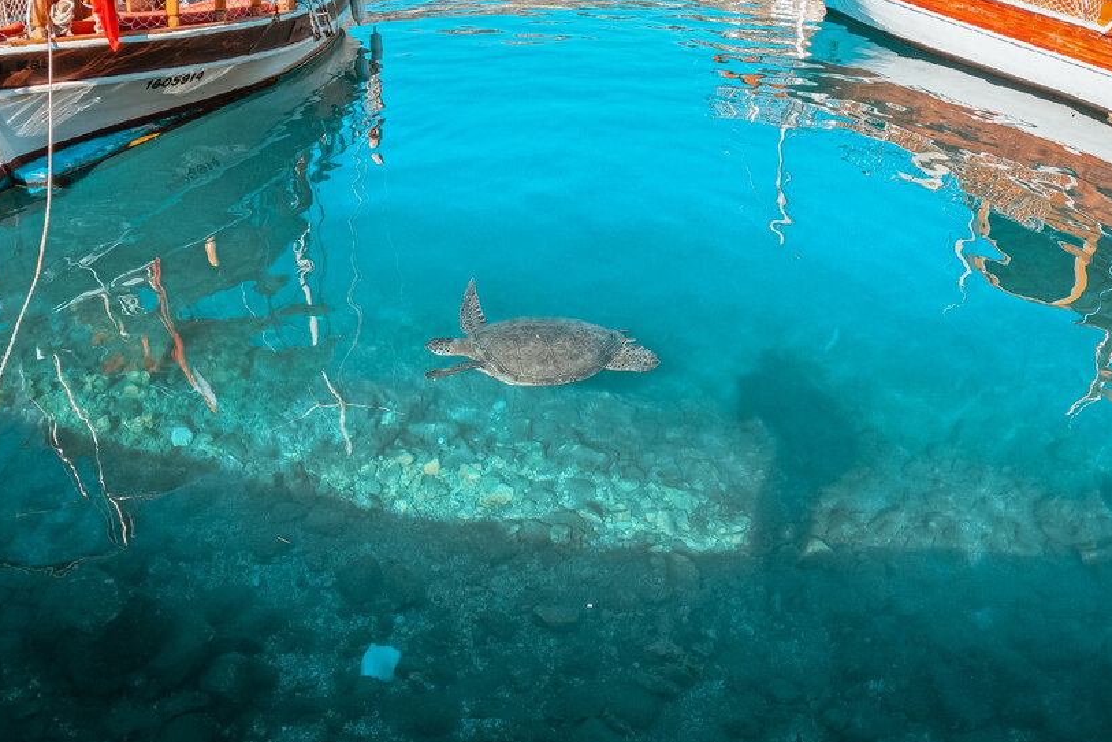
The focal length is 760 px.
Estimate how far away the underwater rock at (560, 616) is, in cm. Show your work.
Edge pixels: (533, 613), (581, 613)
Physical span ≈ 25.3 cm
Span in the image = 581 − 533 = 48 px
Depth = focal length × physical span / span in the image = 760 × 25.3 / 48 = 400.6 cm
